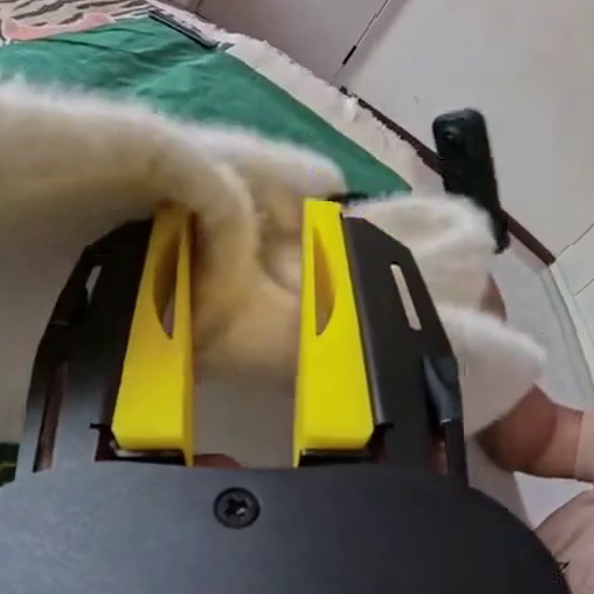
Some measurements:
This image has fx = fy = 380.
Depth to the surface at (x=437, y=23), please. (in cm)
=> 178.6 cm.
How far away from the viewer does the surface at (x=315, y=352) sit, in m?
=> 0.083 m.
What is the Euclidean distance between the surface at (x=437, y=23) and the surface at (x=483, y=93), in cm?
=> 51.3 cm.
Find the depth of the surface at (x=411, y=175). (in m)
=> 0.886 m.
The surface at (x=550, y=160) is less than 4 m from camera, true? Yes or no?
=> Yes.
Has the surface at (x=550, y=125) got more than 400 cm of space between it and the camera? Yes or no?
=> No.
